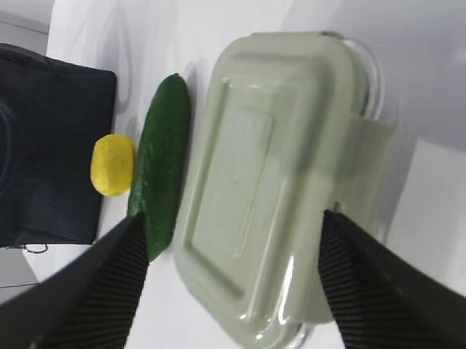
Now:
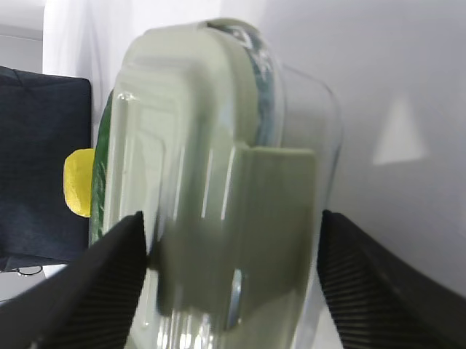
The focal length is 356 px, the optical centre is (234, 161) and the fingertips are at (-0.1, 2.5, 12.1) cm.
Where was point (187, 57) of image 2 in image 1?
[311, 55]
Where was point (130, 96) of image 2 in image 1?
[236, 82]
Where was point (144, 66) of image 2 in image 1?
[255, 60]
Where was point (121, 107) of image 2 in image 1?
[222, 90]
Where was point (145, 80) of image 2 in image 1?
[257, 68]
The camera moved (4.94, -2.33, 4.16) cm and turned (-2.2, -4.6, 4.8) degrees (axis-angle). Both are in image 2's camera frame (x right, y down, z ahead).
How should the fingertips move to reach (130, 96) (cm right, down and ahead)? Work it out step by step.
Match in image 1: (236, 82)
Lens distortion: small
Without the rotation = (236, 82) rotated by (2.2, 4.6, -4.8) degrees = (257, 66)
Disparity in x = 257 - 130 = 127 px
Pixels from centre = 257 - 234 = 23 px
Depth = (focal length · move right - pixels from centre · move ahead) / disparity = (356 · 4.94 - 23 · 4.16) / 127 = (1758.64 - 95.68) / 127 = 1662.96 / 127 = 13.1 cm
Right of the camera = (x - centre x) · depth / focal length = (130 - 234) · 13.1 / 356 = -3.8 cm
Down from the camera = (y - centre y) · depth / focal length = (96 - 161) · 13.1 / 356 = -2.4 cm
Offset = (right, down, depth) - fingertips = (-3.8, -2.4, 13.1) - (-0.1, 2.5, 12.1) = (-3.7, -4.9, 1.0) cm
Between the fingers? no
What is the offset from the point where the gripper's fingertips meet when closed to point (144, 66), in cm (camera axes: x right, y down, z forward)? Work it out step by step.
Match in image 1: (255, 60)
Lens distortion: small
Without the rotation = (255, 60) rotated by (2.2, 4.6, -4.8) degrees = (275, 42)
Disparity in x = 275 - 144 = 131 px
Pixels from centre = 275 - 234 = 41 px
Depth = (focal length · move right - pixels from centre · move ahead) / disparity = (356 · 4.94 - 41 · 4.16) / 131 = (1758.64 - 170.56) / 131 = 1588.08 / 131 = 12.1 cm
Right of the camera = (x - centre x) · depth / focal length = (144 - 234) · 12.1 / 356 = -3.1 cm
Down from the camera = (y - centre y) · depth / focal length = (66 - 161) · 12.1 / 356 = -3.2 cm
Offset = (right, down, depth) - fingertips = (-3.1, -3.2, 12.1) - (-0.1, 2.5, 12.1) = (-3.0, -5.7, 0.0) cm
Between the fingers? no
